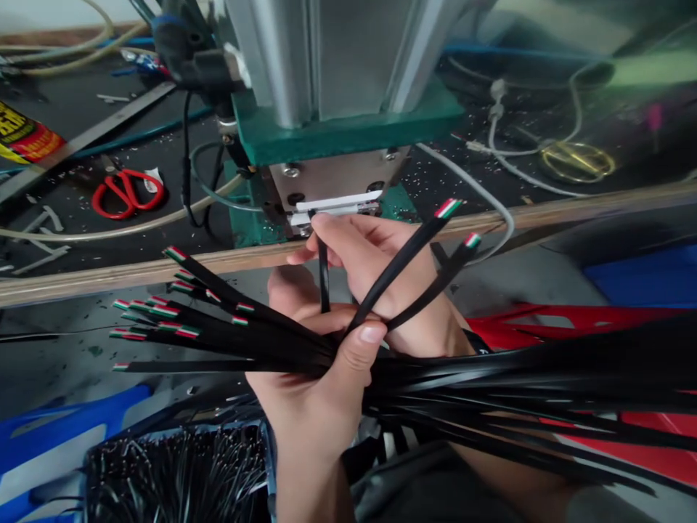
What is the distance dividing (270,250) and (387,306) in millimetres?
123

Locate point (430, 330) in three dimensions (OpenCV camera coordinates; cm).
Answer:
(4.5, 5.2, 13.8)

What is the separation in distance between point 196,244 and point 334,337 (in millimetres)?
185

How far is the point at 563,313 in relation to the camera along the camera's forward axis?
891 mm

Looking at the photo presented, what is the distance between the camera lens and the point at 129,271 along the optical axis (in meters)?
0.175

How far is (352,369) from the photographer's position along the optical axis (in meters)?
0.127

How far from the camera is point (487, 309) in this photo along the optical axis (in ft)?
3.318

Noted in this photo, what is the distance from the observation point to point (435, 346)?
141mm

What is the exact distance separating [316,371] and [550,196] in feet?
1.111

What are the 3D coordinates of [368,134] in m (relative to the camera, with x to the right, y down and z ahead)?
(0.007, -0.061, 0.084)

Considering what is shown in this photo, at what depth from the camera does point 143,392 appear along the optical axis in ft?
2.265

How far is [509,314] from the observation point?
0.850 metres

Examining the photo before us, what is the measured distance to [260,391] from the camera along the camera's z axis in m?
0.127

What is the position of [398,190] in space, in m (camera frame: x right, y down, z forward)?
(0.051, -0.098, 0.247)

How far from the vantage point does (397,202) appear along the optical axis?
0.241m
